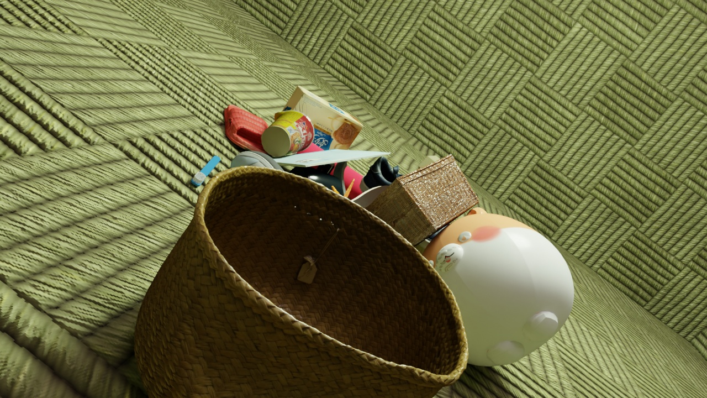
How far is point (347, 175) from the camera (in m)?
1.23
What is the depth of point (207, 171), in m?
0.91
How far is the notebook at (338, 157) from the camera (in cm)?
110.9
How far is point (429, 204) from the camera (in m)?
0.91
